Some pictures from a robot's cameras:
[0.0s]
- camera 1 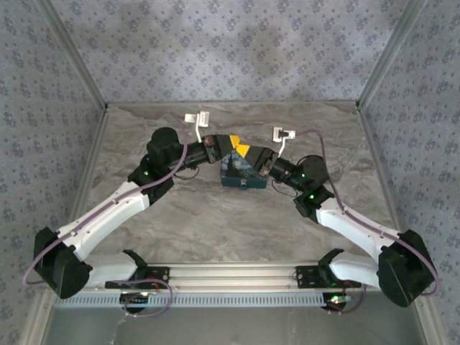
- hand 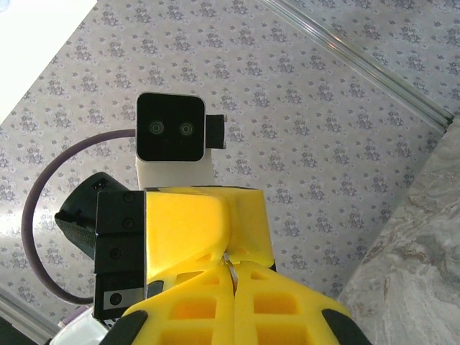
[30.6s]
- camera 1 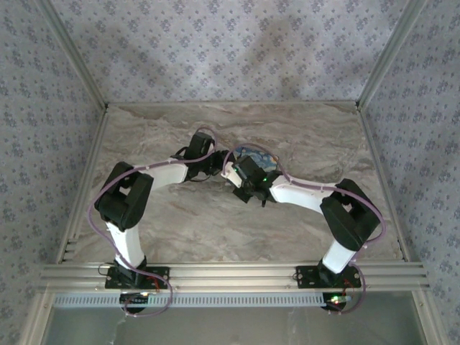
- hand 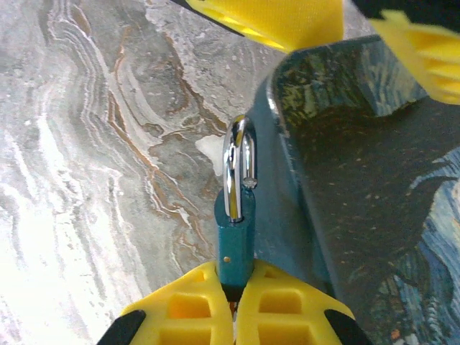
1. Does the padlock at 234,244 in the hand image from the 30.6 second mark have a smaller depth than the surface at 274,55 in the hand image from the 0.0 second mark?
Yes
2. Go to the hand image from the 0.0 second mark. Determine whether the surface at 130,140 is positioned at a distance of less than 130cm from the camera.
Yes
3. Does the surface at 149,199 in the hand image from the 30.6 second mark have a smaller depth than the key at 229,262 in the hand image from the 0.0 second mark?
No
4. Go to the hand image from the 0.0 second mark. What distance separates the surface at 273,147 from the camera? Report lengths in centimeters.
~71.0cm
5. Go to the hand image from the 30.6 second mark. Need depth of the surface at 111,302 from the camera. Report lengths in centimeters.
~12.9cm
